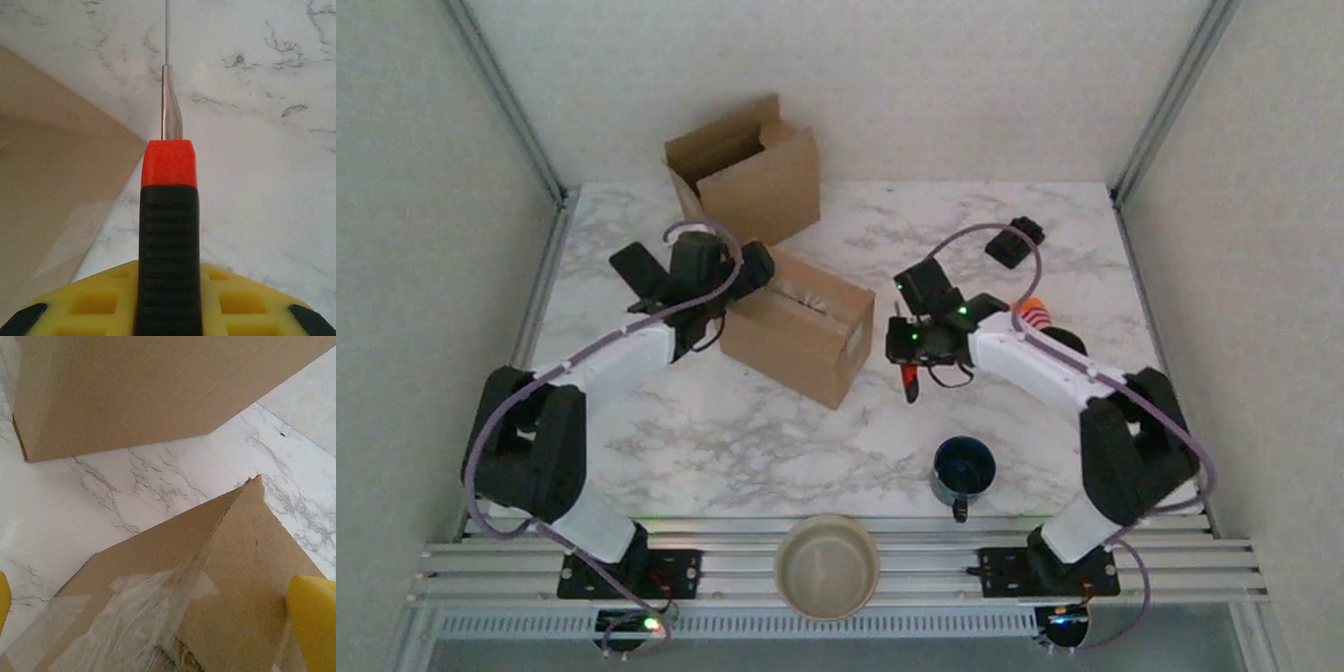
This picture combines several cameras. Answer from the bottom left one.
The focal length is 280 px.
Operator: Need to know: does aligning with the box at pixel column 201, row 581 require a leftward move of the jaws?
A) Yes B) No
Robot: B
